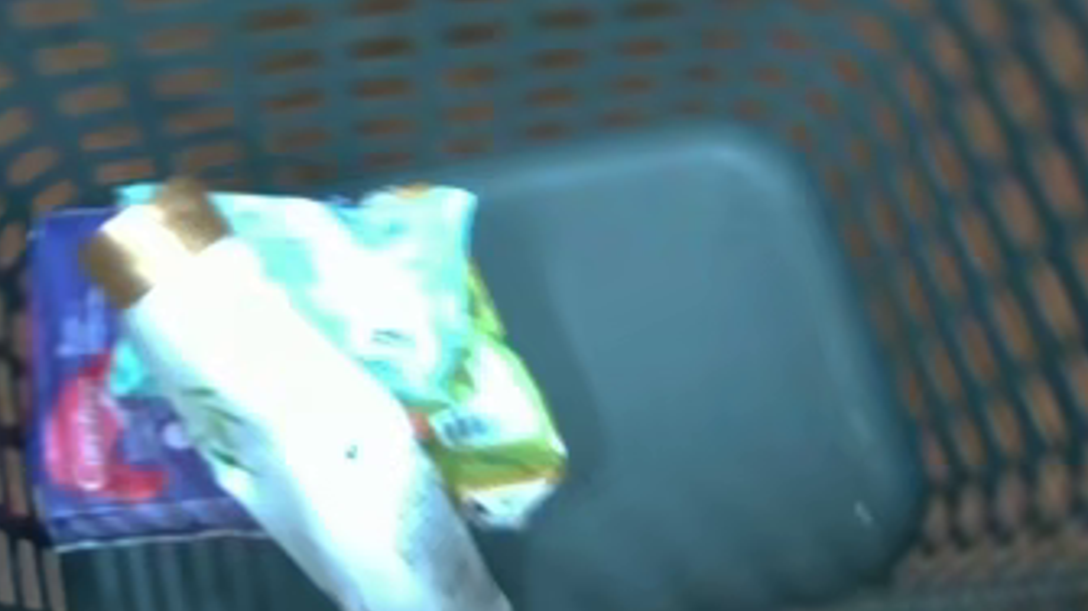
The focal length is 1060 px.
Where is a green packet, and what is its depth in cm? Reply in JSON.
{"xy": [368, 261], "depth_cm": 38.4}
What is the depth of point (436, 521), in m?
0.380
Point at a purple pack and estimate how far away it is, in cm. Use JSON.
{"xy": [121, 476], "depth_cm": 37.8}
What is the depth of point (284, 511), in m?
0.365
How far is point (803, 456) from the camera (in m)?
0.469
